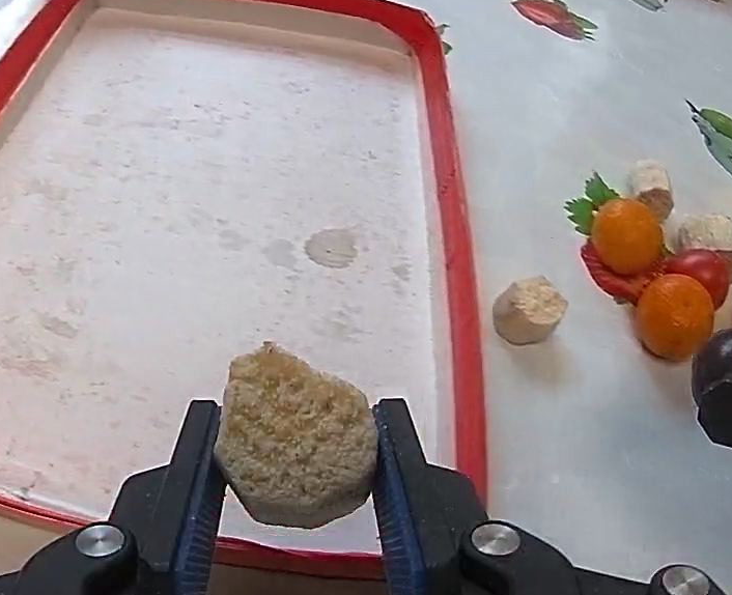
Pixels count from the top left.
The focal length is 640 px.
What's the spatial distance between the red tray seen at <457, 238> and the surface at <189, 134> (millimeters)? Number only. -> 130
What's the distance between the surface at <588, 218> and the surface at <506, 590> (millimeters)? Number only. -> 264
From where the camera sits, does the surface at <588, 218> lie nearer than the surface at <506, 590>? (Y/N) -> N.
Estimate the camera's range to the red tray seen at <457, 238>. Report lengths in millimeters. Number only. -> 242
